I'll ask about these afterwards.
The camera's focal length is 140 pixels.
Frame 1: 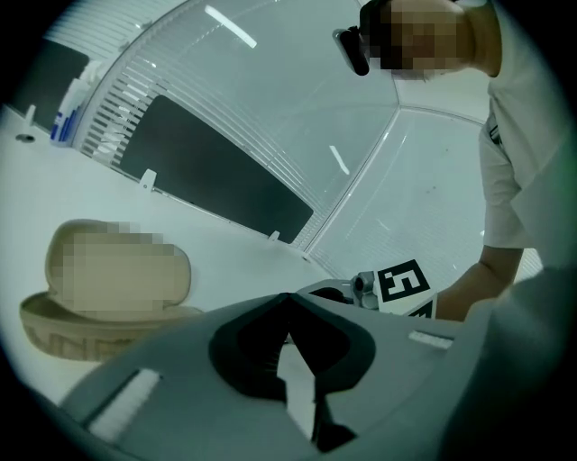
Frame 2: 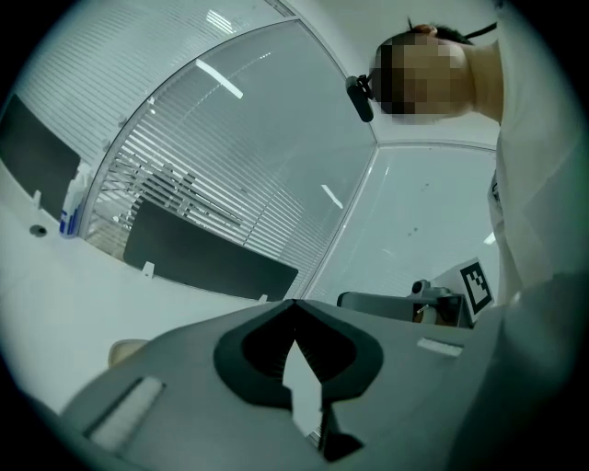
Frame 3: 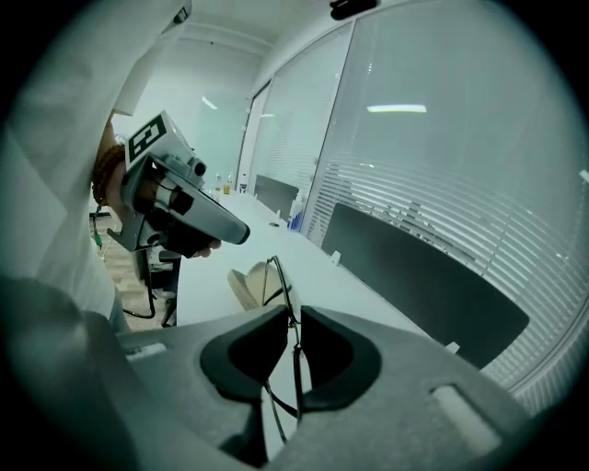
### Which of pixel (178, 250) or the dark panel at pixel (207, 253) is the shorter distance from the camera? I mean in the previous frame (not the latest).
Pixel (178, 250) sits closer.

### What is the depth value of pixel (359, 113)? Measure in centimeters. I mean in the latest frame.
The camera is 49.3 cm from pixel (359, 113).

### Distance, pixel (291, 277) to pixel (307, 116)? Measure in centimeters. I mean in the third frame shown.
Just about 98.5 cm.

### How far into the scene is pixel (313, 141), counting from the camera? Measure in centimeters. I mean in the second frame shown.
69.5 cm.

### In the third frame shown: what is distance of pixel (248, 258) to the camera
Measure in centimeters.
Approximately 50.1 cm.

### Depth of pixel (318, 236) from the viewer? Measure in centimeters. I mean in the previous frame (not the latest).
Approximately 92.0 cm.

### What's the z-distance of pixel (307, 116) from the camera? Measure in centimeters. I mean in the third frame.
Maybe 75.7 cm.

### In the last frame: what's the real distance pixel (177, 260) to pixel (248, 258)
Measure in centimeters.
About 38.9 cm apart.

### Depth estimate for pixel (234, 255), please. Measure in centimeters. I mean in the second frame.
55.6 cm or so.

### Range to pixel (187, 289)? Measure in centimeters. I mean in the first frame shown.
About 17.2 cm.

